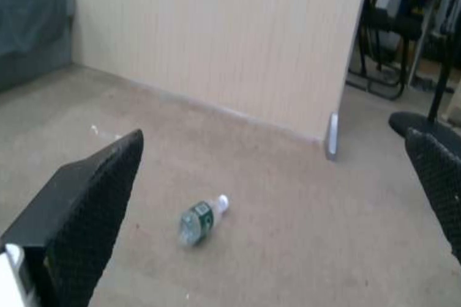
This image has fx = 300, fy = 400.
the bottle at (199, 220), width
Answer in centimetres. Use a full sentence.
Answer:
The true width of the bottle at (199, 220) is 6.6 centimetres.
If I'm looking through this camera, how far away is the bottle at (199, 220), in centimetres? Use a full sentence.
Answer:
From the lens, the bottle at (199, 220) is about 66.9 centimetres away.
